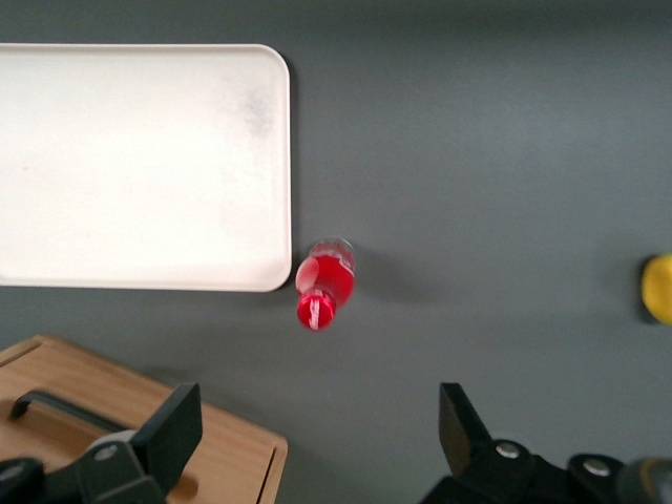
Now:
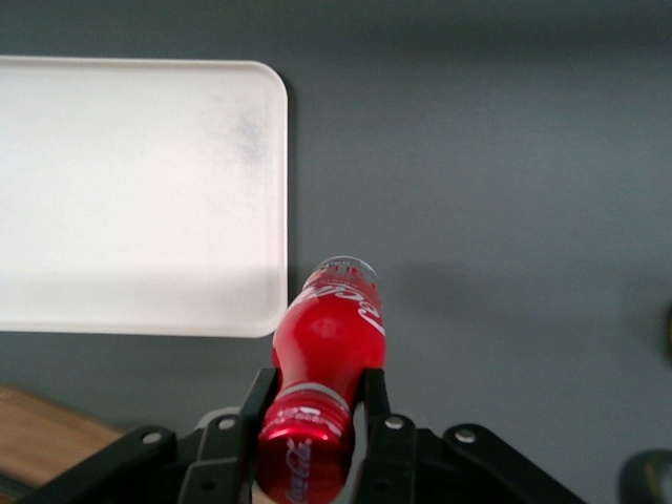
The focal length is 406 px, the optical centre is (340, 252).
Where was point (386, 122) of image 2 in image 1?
[379, 97]
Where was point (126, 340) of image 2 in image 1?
[150, 296]
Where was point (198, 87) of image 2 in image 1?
[211, 68]
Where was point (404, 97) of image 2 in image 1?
[395, 74]
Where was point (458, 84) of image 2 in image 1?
[443, 61]
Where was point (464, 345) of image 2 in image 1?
[451, 300]
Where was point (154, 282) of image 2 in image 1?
[174, 244]
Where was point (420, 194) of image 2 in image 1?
[410, 162]
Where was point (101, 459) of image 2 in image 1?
on the gripper
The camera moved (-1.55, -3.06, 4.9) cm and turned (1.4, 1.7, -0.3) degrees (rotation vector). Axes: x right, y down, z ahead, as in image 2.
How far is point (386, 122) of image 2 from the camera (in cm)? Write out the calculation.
Same point in image 1: (379, 97)
Lens distortion: small
Without the rotation = (379, 97) rotated by (-1.4, -1.7, 0.3) degrees = (367, 109)
Parallax in x = 367 - 386 = -19 px
Pixels from centre = 367 - 340 = 27 px
Depth = (focal length * move right - pixels from centre * move ahead) / parallax = (406 * (-1.55) - 27 * 4.9) / (-19) = (-629.3 - 132.3) / (-19) = -761.6 / (-19) = 40.1 cm
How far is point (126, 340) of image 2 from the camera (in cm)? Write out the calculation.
Same point in image 1: (150, 296)
Lens distortion: small
Without the rotation = (150, 296) rotated by (-1.4, -1.7, 0.3) degrees = (134, 306)
Parallax in y = 306 - 340 = -34 px
Pixels from centre = 306 - 252 = 54 px
Depth = (focal length * move down - pixels from centre * move ahead) / parallax = (406 * (-3.06) - 54 * 4.9) / (-34) = (-1242.36 - 264.6) / (-34) = -1506.96 / (-34) = 44.3 cm
